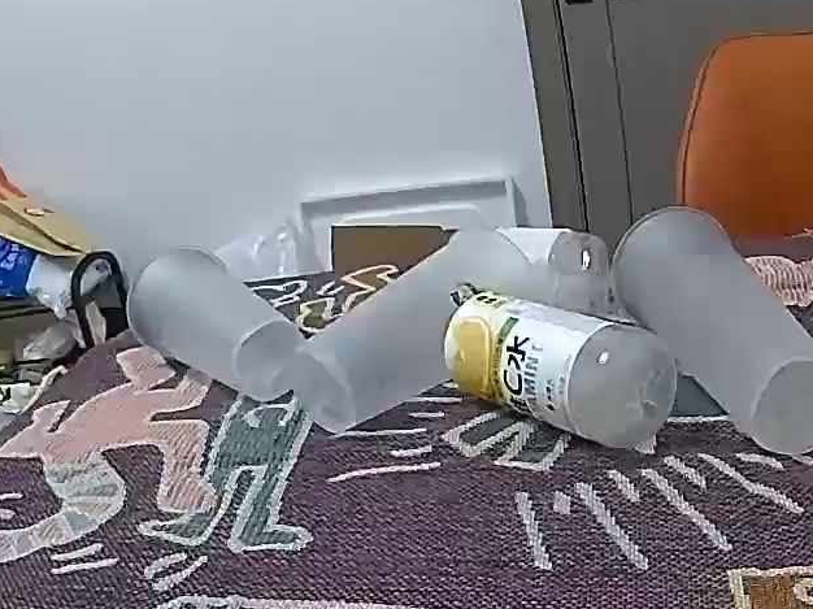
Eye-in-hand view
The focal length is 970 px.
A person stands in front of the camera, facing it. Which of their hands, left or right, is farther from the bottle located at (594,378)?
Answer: right
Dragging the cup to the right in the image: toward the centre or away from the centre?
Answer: away from the centre
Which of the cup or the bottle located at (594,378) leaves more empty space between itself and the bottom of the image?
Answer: the cup
